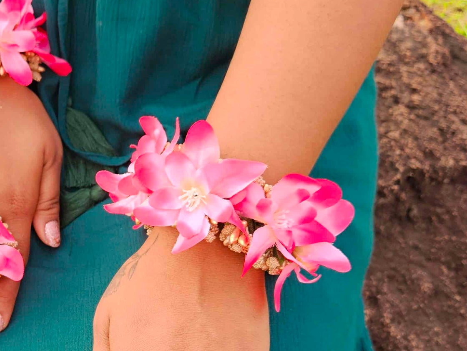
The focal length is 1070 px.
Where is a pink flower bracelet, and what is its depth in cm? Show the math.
Position in the image: (229, 204)
Endpoints: (98, 172), (349, 260)
Span in the image = √((349 − 98)² + (260 − 172)²) = 266 px
Physical span ≈ 12.7 cm
Distance = focal length × physical span ÷ span in the image = 1070 × 12.7 ÷ 266 = 51.1 cm
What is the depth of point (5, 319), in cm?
57.6
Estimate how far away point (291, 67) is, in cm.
54.9
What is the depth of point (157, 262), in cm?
53.2
